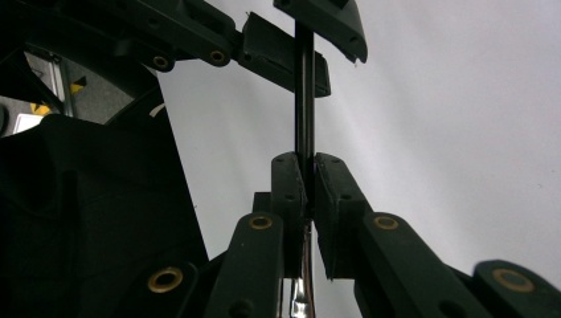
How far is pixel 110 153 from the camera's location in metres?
0.25

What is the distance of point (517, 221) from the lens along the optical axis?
5.82 inches

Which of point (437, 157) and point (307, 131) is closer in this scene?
point (307, 131)

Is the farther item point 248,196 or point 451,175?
point 248,196

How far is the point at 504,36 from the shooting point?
163 millimetres

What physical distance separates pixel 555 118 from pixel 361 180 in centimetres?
10.4

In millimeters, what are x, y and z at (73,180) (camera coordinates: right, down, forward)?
(-169, 17, 234)

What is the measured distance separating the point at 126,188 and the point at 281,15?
18.7 centimetres

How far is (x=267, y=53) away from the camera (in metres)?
0.11

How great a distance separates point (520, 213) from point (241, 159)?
0.538 ft

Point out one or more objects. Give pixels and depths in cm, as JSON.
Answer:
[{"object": "thin black rod", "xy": [304, 100], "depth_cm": 8.8}]

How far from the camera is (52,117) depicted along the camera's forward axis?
0.867 ft

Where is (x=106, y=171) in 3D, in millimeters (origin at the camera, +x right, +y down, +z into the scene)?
(-147, 10, 242)

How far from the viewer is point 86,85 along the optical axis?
1.11m

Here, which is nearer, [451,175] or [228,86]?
[451,175]

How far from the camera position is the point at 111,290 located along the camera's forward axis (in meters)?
0.22

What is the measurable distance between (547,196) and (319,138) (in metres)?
0.12

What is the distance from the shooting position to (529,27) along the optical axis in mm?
160
